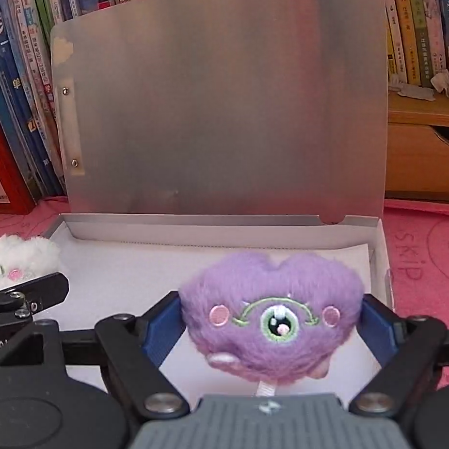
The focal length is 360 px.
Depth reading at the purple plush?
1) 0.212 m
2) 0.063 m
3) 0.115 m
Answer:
3
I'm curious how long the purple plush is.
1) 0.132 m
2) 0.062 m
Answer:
2
